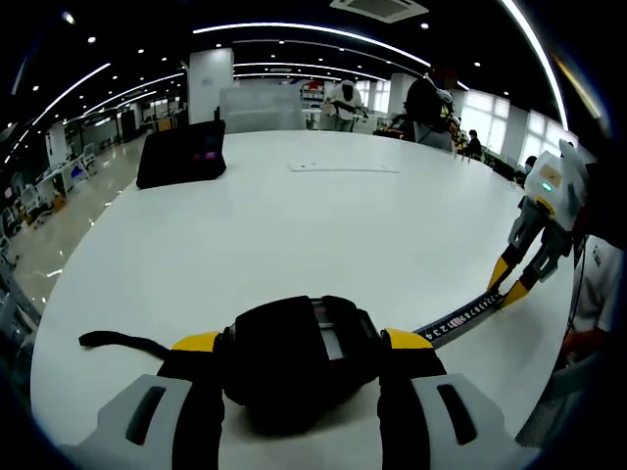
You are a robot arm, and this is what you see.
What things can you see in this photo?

Tape measure, white table, grippers, dark tablet-like object, people, ceiling lights

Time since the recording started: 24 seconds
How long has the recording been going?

The recording has been going for 24 seconds.

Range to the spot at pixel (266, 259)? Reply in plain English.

Estimated at 22.1 cm.

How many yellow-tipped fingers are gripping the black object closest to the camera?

Two yellow-tipped fingers are gripping it.

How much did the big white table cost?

I can't tell the table's price from a photo.

